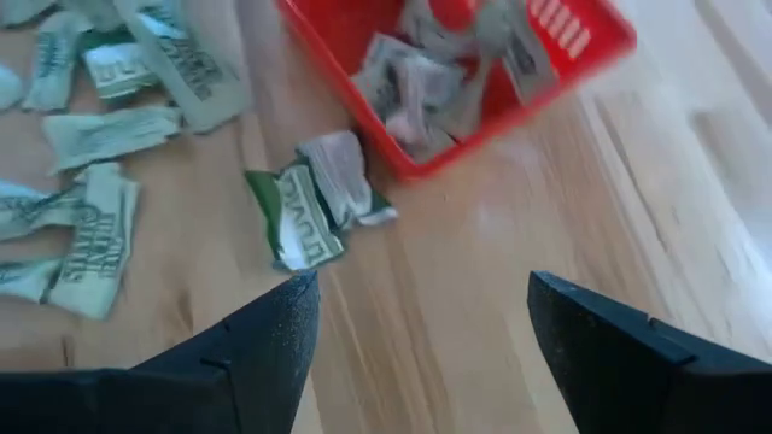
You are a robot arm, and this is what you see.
**After mirroring the image top-to-bottom, is the packet @ (113, 58) on the right or left side?**
Left

**A gripper heading camera-right to come level with the packet @ (113, 58) halts here. Which error is this, overshot or stopped short?**
Overshot

